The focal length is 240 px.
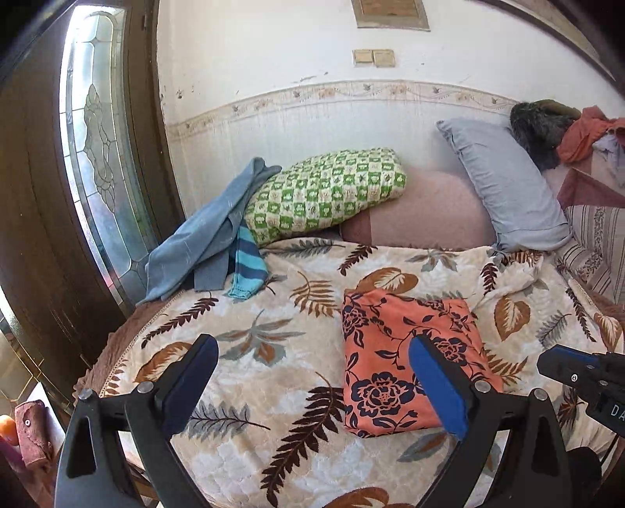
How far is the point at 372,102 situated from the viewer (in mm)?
802

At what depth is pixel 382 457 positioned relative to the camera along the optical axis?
0.751 feet

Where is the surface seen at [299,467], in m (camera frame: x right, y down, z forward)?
(-0.016, 0.255, 0.229)

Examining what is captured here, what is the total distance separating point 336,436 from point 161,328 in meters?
0.446

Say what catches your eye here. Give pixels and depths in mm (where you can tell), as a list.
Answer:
- green checked pillow (324, 192): 681 mm
- pink cushion (426, 215): 704 mm
- grey pillow (504, 184): 547 mm
- glass door (98, 156)
- leaf-print blanket (274, 391): 333 mm
- blue cloth (203, 242): 597 mm

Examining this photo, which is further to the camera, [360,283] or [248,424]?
[360,283]

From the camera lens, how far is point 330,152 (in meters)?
0.936

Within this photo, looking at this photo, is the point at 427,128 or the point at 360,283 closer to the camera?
the point at 360,283

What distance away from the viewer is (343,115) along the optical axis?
0.858 m

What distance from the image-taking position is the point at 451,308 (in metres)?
0.395

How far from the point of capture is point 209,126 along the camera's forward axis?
0.971 metres

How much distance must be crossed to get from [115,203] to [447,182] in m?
1.312

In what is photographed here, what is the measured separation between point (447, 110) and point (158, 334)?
1276 mm

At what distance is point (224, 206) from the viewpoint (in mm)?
648

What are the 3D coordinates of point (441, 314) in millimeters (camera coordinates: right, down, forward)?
(233, 81, 377)

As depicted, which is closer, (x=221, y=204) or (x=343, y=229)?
(x=221, y=204)

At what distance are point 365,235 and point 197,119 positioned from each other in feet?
3.362

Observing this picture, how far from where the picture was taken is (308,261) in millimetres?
677
